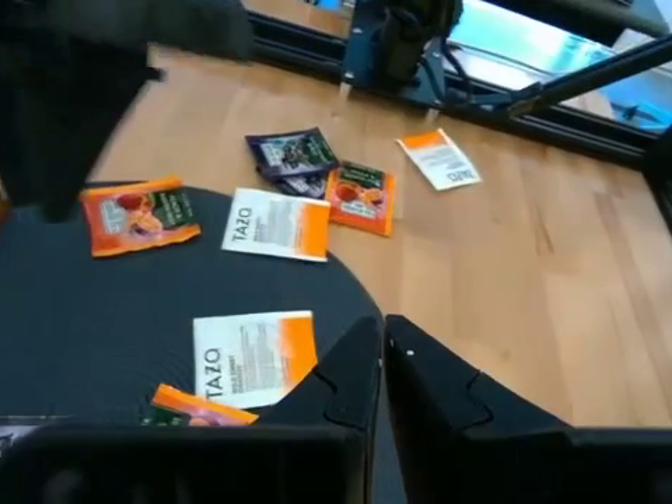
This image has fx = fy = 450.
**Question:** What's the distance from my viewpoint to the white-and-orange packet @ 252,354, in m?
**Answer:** ~0.310 m

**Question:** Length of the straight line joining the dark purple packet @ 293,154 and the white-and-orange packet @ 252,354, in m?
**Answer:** ~0.203 m

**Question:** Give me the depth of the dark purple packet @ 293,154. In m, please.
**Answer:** ~0.431 m

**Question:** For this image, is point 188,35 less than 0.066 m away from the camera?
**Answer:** no

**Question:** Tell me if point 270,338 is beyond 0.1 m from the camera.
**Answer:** yes

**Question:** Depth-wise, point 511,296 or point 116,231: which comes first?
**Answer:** point 116,231

